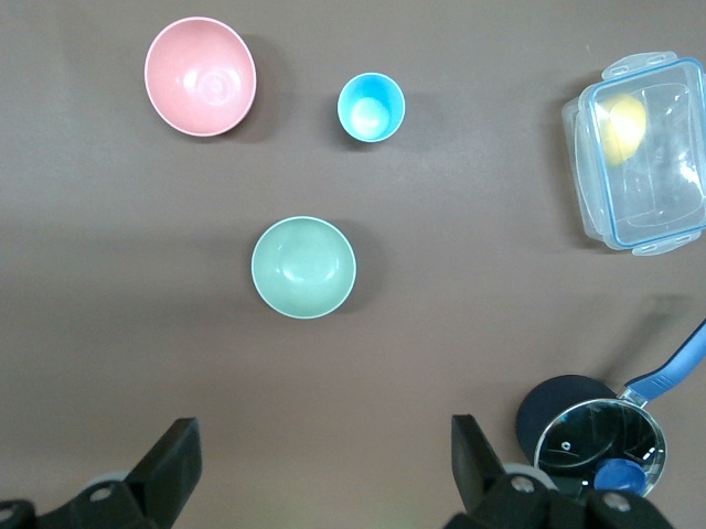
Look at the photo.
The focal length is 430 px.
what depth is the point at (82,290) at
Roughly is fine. Approx. 24 inches
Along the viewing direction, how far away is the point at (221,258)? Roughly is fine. Approx. 24 inches
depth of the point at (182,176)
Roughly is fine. Approx. 23 inches
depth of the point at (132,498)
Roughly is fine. Approx. 4 inches
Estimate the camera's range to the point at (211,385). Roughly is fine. Approx. 25 inches
